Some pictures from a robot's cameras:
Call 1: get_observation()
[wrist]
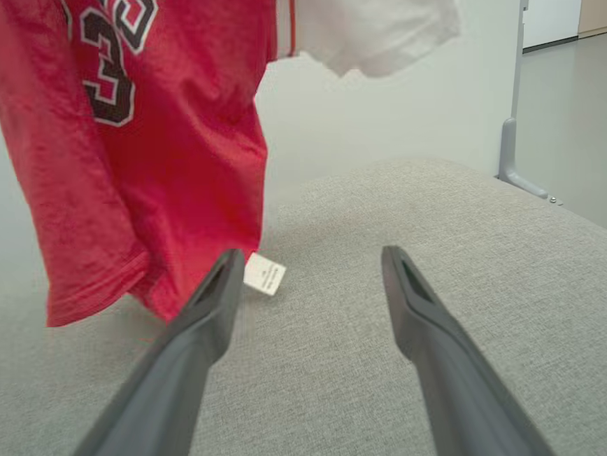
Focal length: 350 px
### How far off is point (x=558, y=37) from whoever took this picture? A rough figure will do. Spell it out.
two hundred eighty-three centimetres

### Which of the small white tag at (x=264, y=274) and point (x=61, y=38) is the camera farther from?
the small white tag at (x=264, y=274)

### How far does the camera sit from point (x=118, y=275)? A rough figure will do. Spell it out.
twenty-two centimetres

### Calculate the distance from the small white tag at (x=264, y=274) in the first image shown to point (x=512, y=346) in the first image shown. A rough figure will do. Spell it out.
eighteen centimetres

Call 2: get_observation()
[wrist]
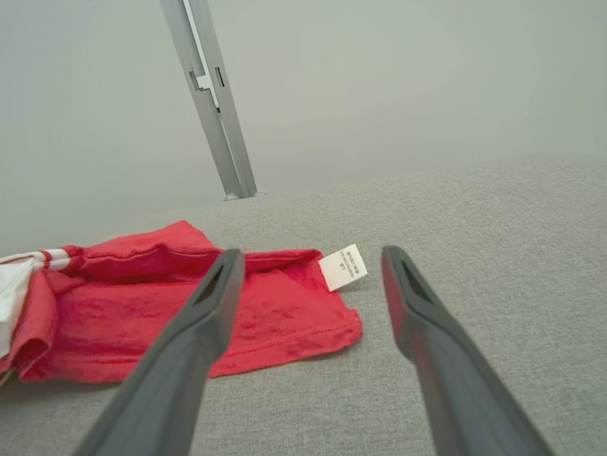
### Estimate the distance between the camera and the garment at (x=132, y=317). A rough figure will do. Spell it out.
twenty-four centimetres

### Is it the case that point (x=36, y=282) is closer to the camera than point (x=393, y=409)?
no

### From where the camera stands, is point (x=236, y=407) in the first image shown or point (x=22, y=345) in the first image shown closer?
point (x=236, y=407) in the first image shown

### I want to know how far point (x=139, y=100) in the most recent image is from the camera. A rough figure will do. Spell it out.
sixty-seven centimetres

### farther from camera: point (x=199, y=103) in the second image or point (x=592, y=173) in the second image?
point (x=199, y=103) in the second image

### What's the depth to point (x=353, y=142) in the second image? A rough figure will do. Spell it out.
seventy-one centimetres

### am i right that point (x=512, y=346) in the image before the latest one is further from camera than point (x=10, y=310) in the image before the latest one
no

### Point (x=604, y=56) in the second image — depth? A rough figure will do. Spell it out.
sixty-three centimetres

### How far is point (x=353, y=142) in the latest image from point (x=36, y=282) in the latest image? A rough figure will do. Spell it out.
sixty centimetres

